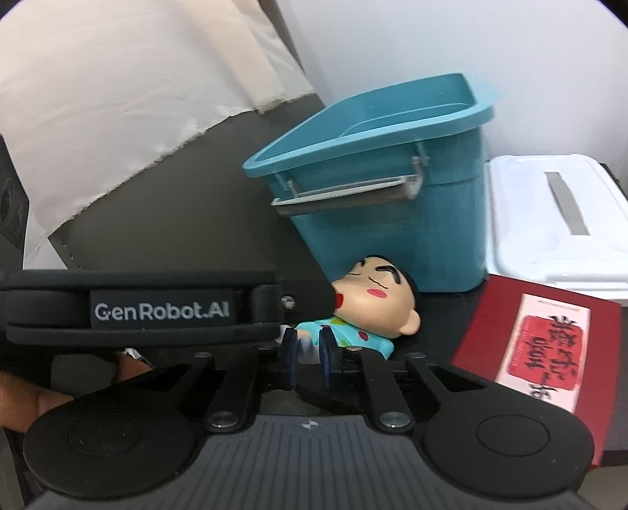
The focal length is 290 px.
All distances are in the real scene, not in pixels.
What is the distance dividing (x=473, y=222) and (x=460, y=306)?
0.07m

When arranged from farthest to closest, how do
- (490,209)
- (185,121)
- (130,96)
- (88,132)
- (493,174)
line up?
(493,174) → (490,209) → (185,121) → (130,96) → (88,132)

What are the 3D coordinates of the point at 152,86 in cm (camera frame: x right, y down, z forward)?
(-14.8, -16.7, 20.4)

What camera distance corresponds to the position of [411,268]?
0.23 m

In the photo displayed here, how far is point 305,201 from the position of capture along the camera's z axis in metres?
0.17

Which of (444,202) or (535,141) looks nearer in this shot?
(444,202)

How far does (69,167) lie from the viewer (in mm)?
148

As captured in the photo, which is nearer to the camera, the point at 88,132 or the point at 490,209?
the point at 88,132

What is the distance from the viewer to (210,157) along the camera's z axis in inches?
9.79

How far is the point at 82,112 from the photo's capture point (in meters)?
0.15

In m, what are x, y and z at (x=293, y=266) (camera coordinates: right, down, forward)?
(-0.019, 0.002, 0.303)

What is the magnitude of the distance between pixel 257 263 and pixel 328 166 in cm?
12.5

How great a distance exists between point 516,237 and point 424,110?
0.742ft

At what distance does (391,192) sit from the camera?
14.6 cm

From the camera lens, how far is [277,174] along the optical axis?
7.92 inches

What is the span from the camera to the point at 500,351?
13.5cm

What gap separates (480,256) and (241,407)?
21.3cm

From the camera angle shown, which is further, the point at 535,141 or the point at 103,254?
the point at 535,141

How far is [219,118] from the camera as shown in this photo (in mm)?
261

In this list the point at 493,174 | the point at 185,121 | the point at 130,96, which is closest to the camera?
the point at 130,96

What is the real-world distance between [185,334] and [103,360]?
0.07m

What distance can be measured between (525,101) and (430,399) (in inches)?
17.78

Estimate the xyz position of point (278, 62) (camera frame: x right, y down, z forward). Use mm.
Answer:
(-44, -280, 328)
